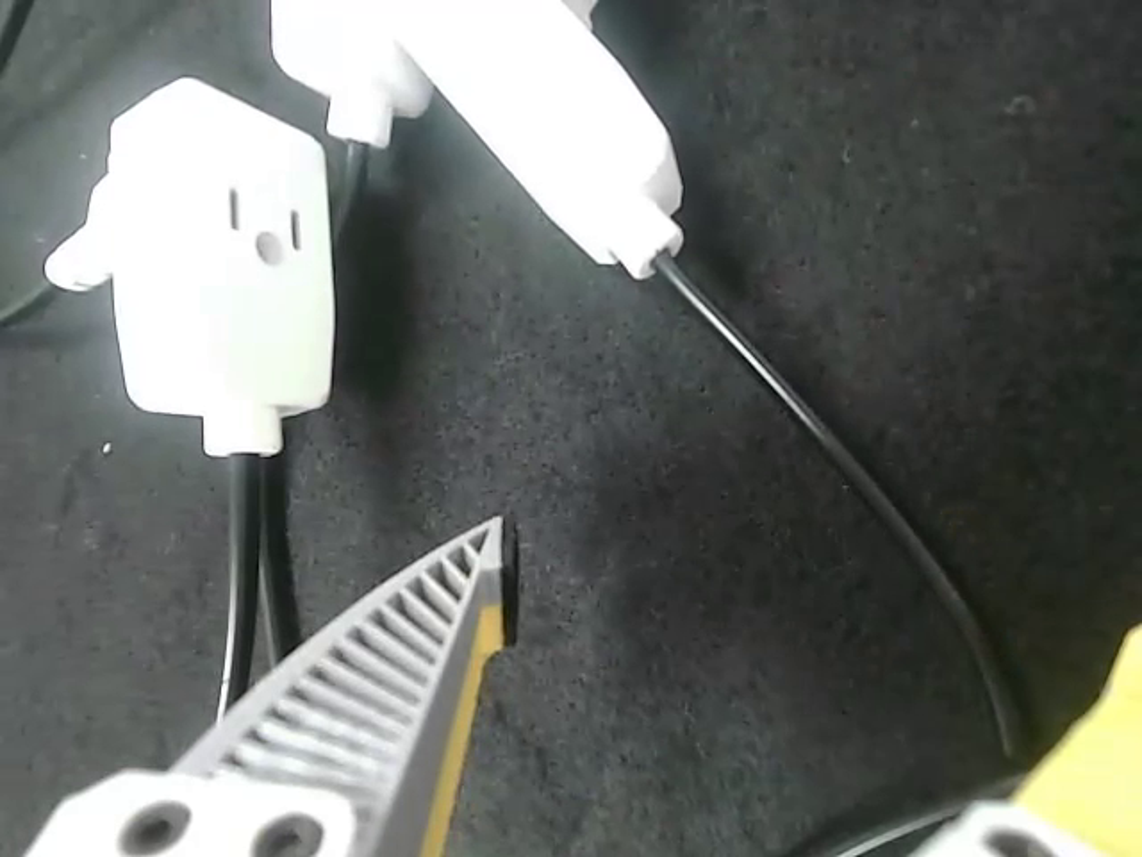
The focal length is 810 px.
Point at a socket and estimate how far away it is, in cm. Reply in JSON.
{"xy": [222, 268], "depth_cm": 12.3}
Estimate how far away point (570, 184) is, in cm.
11.9
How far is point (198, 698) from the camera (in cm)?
16.3
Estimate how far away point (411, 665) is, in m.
0.095
